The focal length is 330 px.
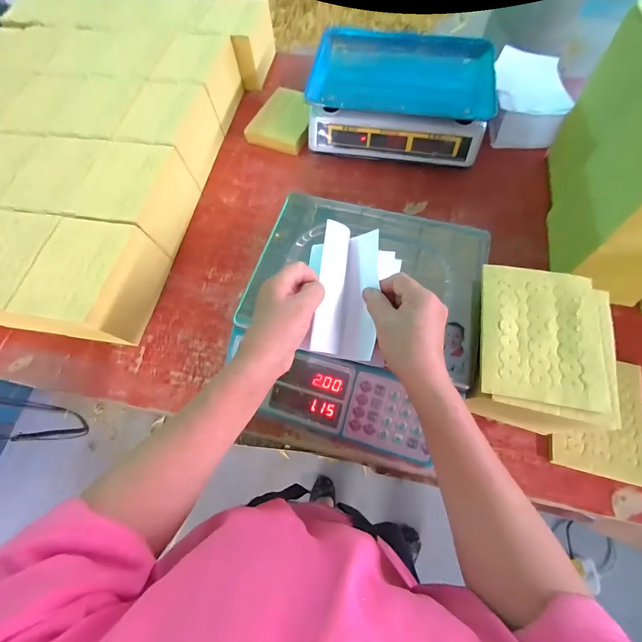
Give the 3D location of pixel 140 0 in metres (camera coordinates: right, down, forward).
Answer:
(-0.400, -0.708, 0.722)

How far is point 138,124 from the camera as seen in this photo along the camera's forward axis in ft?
1.870

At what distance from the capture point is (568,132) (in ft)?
1.830

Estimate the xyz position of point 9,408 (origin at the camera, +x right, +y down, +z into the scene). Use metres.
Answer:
(-1.021, 0.287, 1.070)

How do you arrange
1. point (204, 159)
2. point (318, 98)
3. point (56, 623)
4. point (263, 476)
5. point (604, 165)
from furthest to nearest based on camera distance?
point (263, 476) → point (204, 159) → point (318, 98) → point (604, 165) → point (56, 623)

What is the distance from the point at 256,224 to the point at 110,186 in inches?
9.07

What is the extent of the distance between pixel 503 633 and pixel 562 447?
267 mm

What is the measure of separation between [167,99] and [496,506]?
0.766 metres

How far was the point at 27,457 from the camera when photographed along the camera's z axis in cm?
136.8

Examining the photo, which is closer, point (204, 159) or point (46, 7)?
point (204, 159)

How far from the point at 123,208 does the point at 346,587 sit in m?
0.537

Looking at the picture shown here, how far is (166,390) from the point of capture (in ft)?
1.590

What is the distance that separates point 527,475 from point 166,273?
612mm

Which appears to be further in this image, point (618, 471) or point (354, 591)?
point (618, 471)

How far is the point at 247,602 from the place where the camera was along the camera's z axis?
18.6 centimetres

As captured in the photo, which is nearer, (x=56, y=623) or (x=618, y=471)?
(x=56, y=623)

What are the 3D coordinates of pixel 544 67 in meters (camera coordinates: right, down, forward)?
(0.435, -0.494, 0.637)

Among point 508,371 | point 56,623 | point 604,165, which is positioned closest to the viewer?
point 56,623

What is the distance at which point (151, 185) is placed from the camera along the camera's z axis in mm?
506

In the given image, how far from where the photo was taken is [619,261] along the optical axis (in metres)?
0.464

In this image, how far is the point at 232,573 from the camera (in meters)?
0.209

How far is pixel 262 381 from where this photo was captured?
30.4cm

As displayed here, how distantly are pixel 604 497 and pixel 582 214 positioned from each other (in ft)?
1.255
